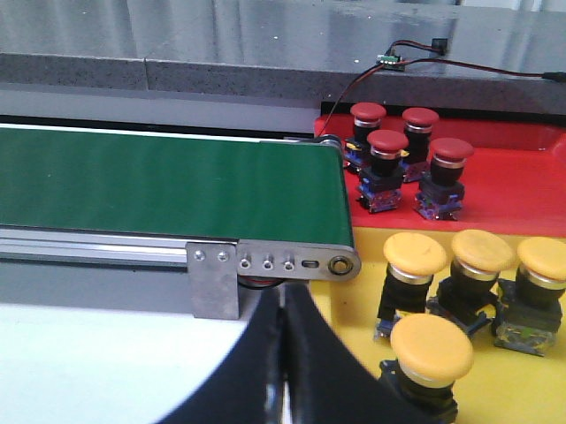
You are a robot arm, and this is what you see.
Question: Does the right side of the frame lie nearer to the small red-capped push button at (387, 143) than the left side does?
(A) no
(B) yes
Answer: B

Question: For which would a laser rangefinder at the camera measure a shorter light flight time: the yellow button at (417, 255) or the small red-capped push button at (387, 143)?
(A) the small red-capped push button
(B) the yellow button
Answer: B

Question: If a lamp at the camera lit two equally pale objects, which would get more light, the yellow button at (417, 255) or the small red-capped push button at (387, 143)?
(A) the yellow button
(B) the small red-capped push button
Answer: A

